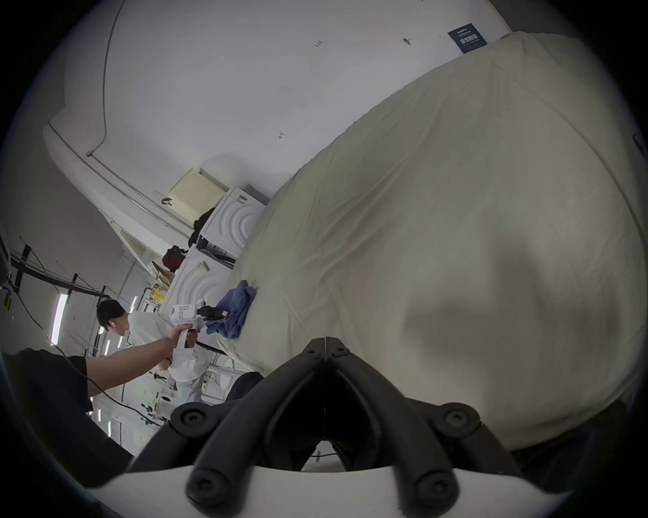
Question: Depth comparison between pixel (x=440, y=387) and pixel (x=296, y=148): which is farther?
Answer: As for pixel (x=440, y=387) and pixel (x=296, y=148), the farther away is pixel (x=296, y=148).

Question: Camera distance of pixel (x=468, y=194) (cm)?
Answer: The image puts pixel (x=468, y=194) at a depth of 17.6cm.

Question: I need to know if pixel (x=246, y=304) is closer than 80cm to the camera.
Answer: yes

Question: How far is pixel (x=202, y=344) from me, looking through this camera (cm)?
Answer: From the look of it, pixel (x=202, y=344) is 101.3cm from the camera.

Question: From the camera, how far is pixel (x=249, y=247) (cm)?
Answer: The estimated depth of pixel (x=249, y=247) from the camera is 106.4cm.

